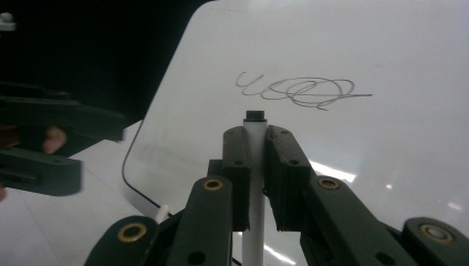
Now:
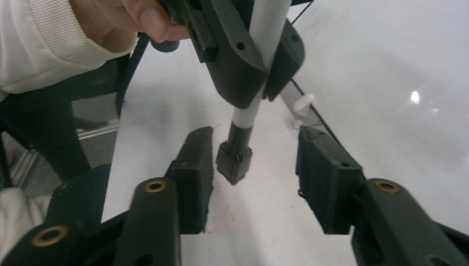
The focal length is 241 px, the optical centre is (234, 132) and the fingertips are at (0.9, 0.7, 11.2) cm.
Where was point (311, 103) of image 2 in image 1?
[168, 212]
